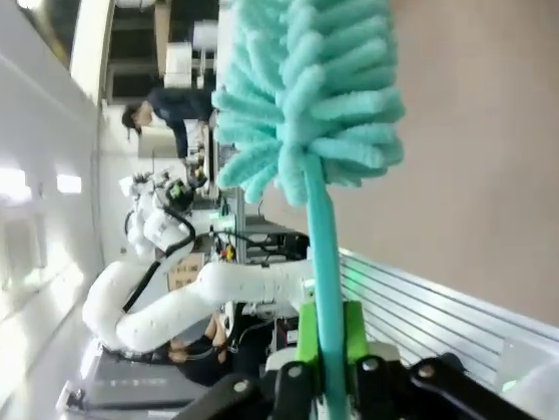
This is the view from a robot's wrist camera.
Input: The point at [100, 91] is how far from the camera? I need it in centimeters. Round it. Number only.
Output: 483
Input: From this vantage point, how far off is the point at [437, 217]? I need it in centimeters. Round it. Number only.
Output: 43
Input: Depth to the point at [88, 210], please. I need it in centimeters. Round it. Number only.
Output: 457
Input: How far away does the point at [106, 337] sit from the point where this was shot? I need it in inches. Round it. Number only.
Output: 33
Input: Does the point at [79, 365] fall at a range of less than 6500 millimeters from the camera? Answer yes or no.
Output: Yes
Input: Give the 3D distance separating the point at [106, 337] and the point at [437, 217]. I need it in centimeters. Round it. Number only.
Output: 84
